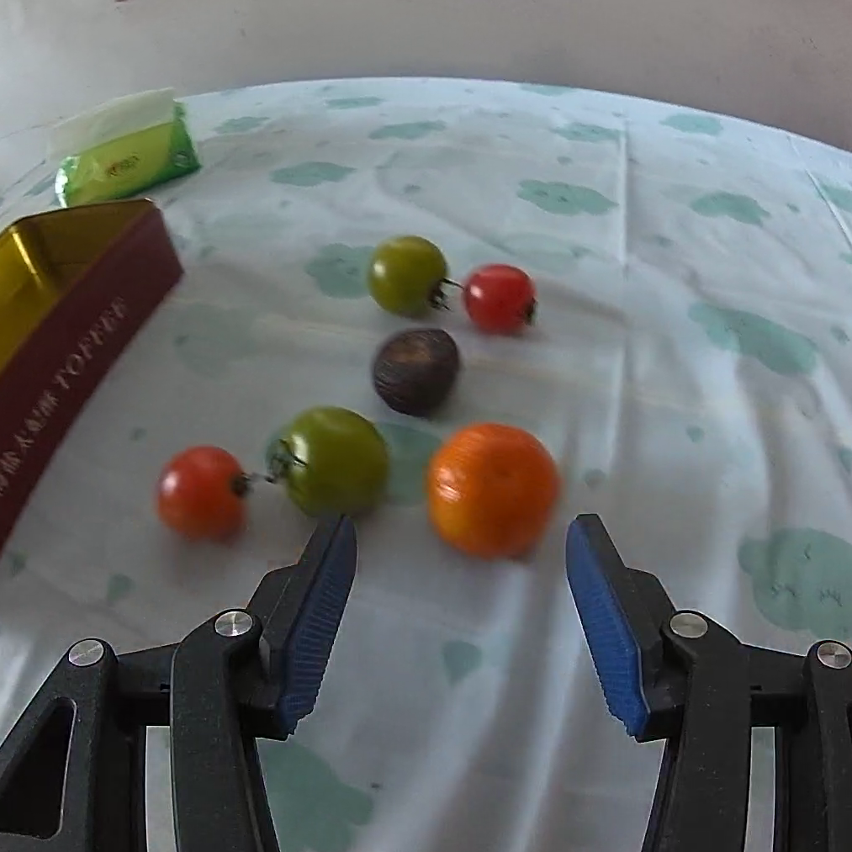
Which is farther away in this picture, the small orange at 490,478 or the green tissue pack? The green tissue pack
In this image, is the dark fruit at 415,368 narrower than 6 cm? Yes
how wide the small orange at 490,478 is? 4 cm
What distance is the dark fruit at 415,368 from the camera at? 19 cm
